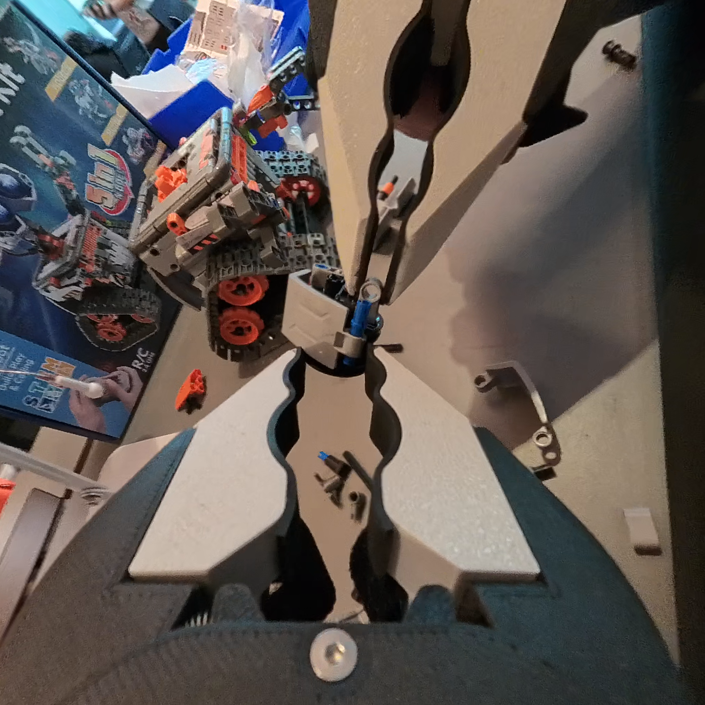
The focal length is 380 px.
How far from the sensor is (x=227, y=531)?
6.5cm

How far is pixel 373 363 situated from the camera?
124 millimetres

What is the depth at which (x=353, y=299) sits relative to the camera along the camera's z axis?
14.0 centimetres

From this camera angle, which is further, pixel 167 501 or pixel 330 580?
pixel 330 580

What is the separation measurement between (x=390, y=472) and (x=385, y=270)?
0.229 m

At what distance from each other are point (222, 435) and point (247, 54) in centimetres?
42.7

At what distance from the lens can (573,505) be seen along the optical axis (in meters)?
0.161

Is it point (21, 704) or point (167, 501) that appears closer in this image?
point (21, 704)

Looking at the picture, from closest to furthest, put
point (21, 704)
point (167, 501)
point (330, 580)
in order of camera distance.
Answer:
point (21, 704)
point (167, 501)
point (330, 580)

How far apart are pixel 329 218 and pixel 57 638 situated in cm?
34.8

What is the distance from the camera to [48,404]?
13.11 inches

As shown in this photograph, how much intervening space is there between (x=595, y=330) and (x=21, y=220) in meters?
0.434

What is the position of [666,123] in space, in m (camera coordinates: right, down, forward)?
(0.153, -0.110, 0.206)

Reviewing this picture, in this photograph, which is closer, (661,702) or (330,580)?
(661,702)

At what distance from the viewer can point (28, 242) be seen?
32.9cm

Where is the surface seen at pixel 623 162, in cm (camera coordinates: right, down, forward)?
(14.8, -10.2, 22.9)

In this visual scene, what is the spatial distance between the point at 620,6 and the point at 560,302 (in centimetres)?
13.4

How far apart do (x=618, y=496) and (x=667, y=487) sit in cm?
1.7

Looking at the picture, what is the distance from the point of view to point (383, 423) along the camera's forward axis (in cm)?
10.1

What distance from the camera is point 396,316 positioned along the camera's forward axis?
10.40 inches

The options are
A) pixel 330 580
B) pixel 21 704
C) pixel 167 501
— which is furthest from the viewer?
pixel 330 580

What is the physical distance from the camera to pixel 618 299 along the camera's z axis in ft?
0.637

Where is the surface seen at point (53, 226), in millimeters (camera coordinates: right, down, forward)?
(-269, -110, 343)
